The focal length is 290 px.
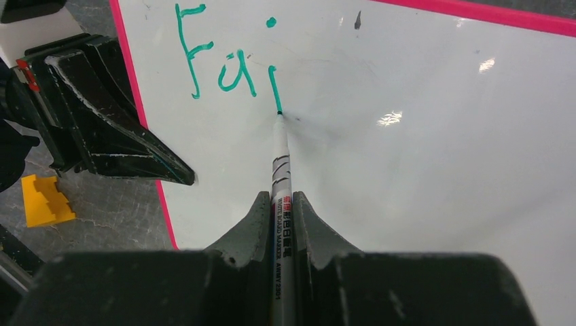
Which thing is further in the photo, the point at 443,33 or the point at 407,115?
the point at 407,115

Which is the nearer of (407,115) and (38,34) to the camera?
(407,115)

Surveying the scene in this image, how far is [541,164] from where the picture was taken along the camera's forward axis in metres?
0.153

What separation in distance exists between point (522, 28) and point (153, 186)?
38.3cm

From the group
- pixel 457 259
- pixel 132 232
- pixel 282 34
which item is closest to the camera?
pixel 457 259

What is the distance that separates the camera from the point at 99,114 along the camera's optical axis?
0.202 meters

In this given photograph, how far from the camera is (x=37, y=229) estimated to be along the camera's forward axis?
388 mm

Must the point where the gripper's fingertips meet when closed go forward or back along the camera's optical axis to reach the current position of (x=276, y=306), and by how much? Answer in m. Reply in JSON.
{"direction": "back", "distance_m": 0.064}

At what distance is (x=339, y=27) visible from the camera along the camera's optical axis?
0.139 metres

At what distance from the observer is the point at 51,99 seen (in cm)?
19.0

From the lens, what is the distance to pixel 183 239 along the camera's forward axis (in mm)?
312

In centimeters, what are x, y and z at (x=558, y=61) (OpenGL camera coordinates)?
(11.4, 4.3, -12.2)

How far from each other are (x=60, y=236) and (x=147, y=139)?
0.278 m

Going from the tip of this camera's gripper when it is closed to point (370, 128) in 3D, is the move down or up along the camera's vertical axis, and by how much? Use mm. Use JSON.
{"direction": "up", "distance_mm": 38}

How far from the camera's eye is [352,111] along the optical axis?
16.4 centimetres

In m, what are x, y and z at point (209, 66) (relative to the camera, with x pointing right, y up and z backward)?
(-0.045, 0.057, -0.172)

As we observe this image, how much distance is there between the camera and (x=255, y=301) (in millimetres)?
63

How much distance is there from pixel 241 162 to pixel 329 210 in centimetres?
7.6

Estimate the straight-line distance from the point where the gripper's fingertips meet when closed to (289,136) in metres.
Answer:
0.052

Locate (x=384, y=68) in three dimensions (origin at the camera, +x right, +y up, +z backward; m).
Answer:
(0.049, 0.047, -0.145)

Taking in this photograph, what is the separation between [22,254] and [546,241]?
0.561 metres

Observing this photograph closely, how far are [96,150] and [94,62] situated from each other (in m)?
0.066

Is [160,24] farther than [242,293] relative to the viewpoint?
Yes

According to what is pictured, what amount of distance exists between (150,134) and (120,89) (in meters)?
0.038

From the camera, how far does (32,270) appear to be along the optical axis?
0.384 m

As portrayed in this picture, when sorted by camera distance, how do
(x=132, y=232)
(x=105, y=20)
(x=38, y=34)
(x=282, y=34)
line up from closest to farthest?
(x=282, y=34)
(x=38, y=34)
(x=132, y=232)
(x=105, y=20)

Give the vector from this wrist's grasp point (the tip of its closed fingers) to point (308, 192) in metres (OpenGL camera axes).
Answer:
(0.017, -0.004, -0.068)
